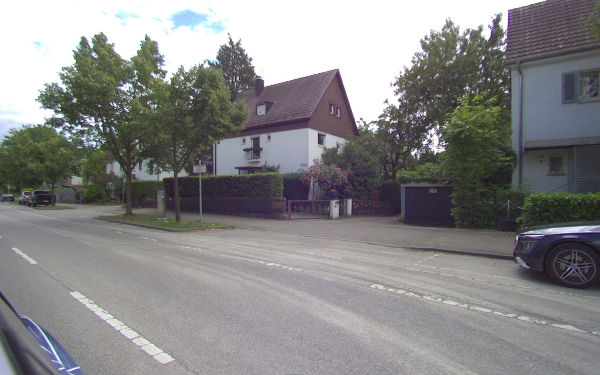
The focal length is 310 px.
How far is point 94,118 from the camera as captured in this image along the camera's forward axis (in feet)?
59.7

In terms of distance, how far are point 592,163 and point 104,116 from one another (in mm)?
21113

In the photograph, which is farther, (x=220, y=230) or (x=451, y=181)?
(x=451, y=181)

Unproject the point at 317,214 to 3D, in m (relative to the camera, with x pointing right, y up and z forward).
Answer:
(1.38, -1.70, 19.59)

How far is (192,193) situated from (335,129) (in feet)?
39.3

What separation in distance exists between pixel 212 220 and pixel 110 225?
464 centimetres

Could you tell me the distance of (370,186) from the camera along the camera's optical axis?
22.2 m

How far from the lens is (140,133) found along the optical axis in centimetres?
1708

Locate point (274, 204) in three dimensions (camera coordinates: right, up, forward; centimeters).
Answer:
(-104, -87, 1559)

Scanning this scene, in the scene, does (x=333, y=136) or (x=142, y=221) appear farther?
(x=333, y=136)

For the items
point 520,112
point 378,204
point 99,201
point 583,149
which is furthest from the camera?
point 99,201

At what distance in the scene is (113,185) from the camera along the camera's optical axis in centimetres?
3367

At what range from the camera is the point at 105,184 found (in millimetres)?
33286

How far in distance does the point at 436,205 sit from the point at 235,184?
10.8m

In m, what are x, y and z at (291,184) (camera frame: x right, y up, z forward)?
(-0.24, 0.13, 20.05)

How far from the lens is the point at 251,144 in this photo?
25147 millimetres

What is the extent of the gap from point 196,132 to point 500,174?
13309 millimetres

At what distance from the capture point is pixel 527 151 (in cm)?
1298

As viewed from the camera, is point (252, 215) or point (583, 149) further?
point (252, 215)

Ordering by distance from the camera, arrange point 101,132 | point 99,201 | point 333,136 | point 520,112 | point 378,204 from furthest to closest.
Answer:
point 99,201 > point 378,204 > point 333,136 > point 101,132 > point 520,112

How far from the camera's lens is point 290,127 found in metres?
22.8

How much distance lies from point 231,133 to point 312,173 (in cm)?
598

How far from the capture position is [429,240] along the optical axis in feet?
29.7
